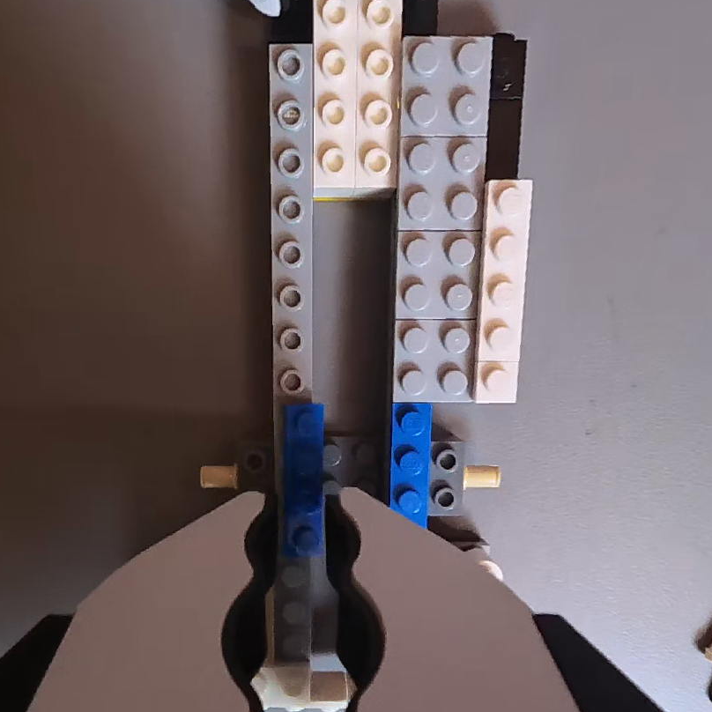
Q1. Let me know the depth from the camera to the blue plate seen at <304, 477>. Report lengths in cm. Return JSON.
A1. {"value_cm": 14.5}

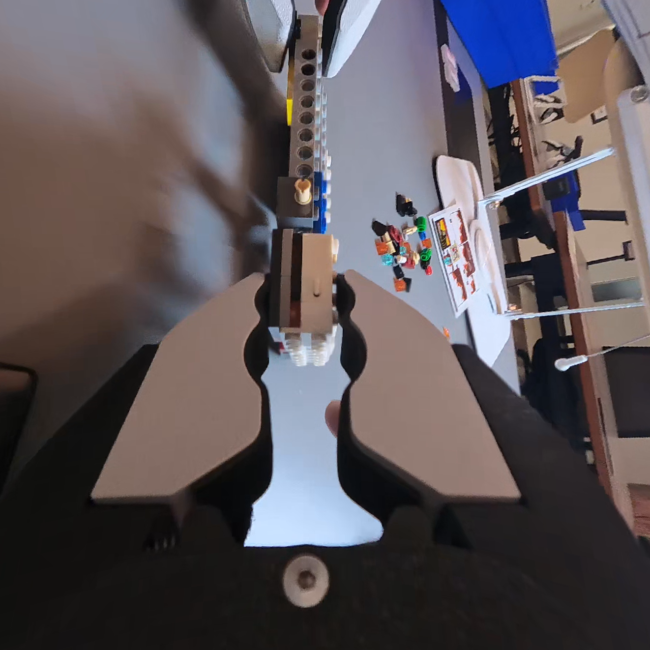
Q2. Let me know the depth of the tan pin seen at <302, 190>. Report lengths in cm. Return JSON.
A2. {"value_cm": 13.2}

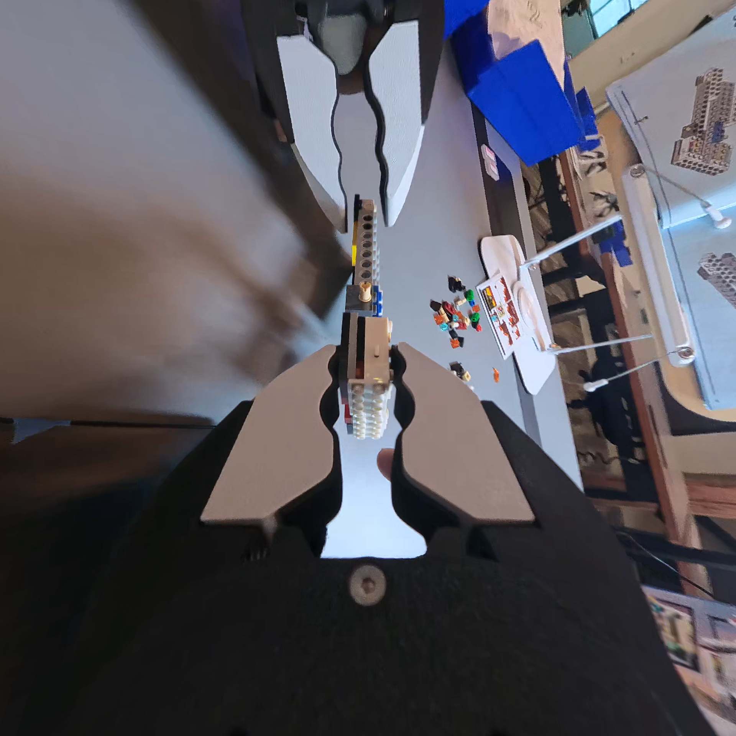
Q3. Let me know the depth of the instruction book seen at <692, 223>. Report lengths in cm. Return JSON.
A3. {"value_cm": 30.3}

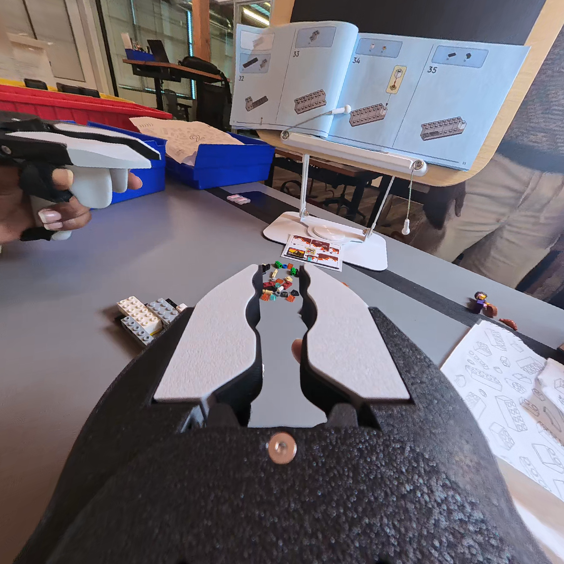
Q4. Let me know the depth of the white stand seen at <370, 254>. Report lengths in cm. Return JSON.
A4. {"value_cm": 42.8}

